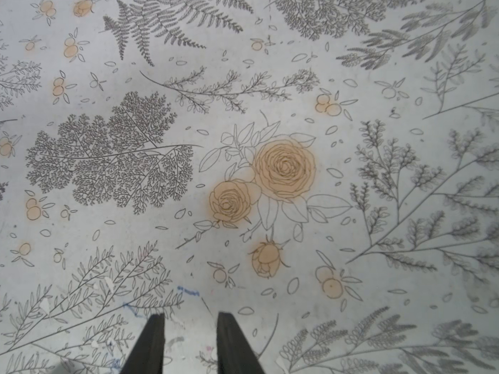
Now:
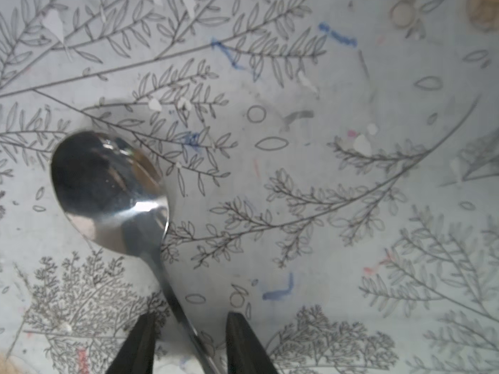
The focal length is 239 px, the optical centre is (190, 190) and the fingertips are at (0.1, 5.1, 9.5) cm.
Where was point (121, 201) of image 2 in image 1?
out of view
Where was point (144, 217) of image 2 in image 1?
out of view
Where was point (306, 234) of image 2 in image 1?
out of view
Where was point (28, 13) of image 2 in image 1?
[33, 301]
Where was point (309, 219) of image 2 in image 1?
out of view
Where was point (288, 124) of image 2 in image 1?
[170, 346]
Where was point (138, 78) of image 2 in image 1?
[85, 329]
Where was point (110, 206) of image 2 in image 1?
out of view
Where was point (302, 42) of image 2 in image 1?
[170, 297]
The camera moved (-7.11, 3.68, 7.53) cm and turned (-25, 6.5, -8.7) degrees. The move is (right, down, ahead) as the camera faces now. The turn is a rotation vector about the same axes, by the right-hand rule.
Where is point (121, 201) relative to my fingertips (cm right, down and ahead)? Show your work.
Match in image 1: out of view, so can't triangulate
Estimated depth ≈ 8.3 cm
Right of the camera = (x - centre x) · depth / focal length = (121 - 190) · 8.3 / 239 = -2.4 cm
Down from the camera = (y - centre y) · depth / focal length = (201 - 190) · 8.3 / 239 = 0.4 cm
From the fingertips = (right, down, depth) - fingertips = (-2.4, 0.4, 8.3) - (0.1, 5.1, 9.5) = (-2.5, -4.7, -1.2) cm
Is that point where the fingertips would close? no
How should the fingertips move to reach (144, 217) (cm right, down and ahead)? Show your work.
Match in image 1: out of view, so can't triangulate
Estimated depth ≈ 8.5 cm
Right of the camera = (x - centre x) · depth / focal length = (144 - 190) · 8.5 / 239 = -1.6 cm
Down from the camera = (y - centre y) · depth / focal length = (217 - 190) · 8.5 / 239 = 1.0 cm
From the fingertips = (right, down, depth) - fingertips = (-1.6, 1.0, 8.5) - (0.1, 5.1, 9.5) = (-1.7, -4.1, -1.0) cm
Is that point where the fingertips would close? no
